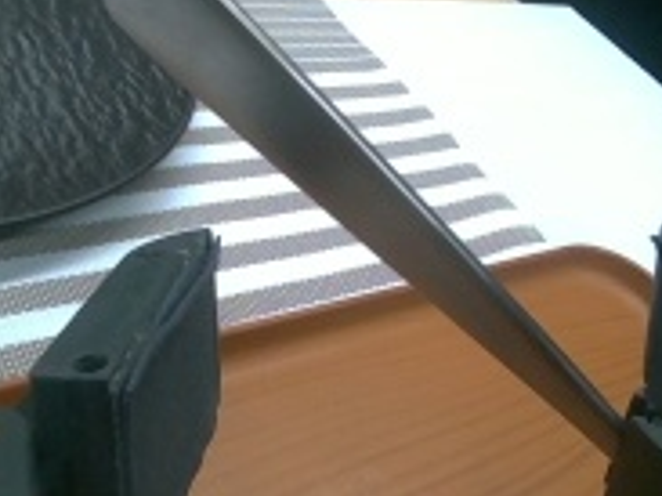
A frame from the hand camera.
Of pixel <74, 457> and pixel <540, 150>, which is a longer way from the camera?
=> Pixel <540, 150>.
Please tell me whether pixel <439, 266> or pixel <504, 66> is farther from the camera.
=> Pixel <504, 66>.
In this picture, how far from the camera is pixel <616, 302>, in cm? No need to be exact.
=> Approximately 34cm.
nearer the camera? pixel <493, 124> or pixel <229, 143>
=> Pixel <229, 143>.
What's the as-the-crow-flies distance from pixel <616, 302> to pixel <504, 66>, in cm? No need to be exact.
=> Approximately 19cm.
